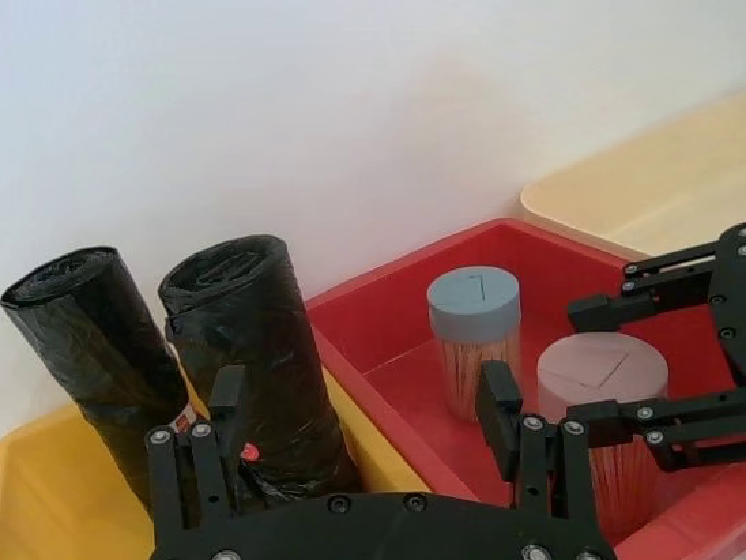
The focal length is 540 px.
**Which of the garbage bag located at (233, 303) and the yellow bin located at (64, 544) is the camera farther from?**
The yellow bin

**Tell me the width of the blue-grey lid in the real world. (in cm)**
4.9 centimetres

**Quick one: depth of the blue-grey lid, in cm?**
29.8 centimetres

